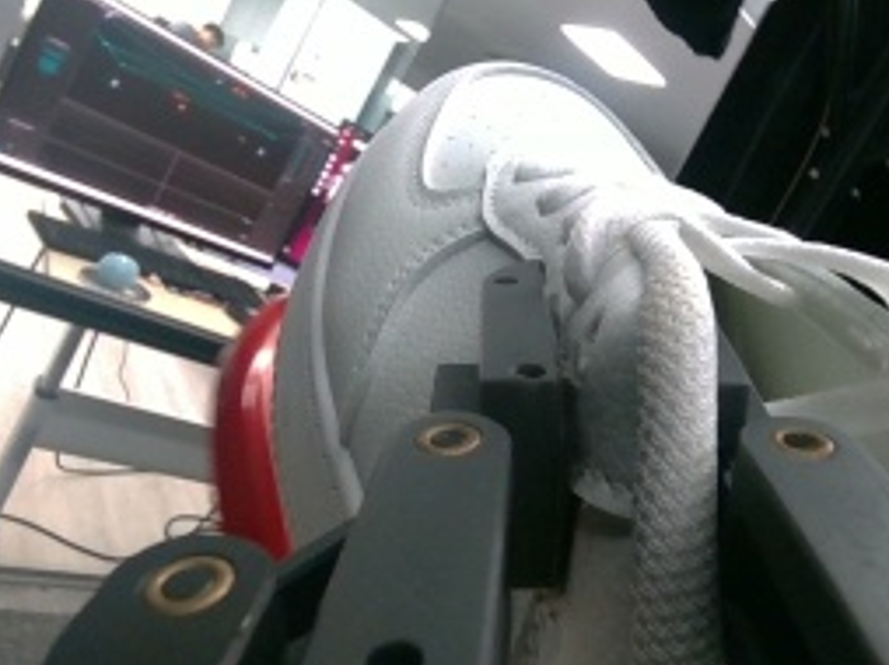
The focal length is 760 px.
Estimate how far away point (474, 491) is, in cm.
7.0
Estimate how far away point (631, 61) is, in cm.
464.2
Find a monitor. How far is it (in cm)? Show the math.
Position in the image: (127, 124)
Opposite edges: (118, 221), (202, 52)
Span in pixels = sqrt((202 - 118)^2 + (221 - 52)^2) = 189 px
True span: about 36.9 cm
Distance = focal length * true span / span in pixels = 760 * 36.9 / 189 = 148.4 cm
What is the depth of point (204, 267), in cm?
158.6
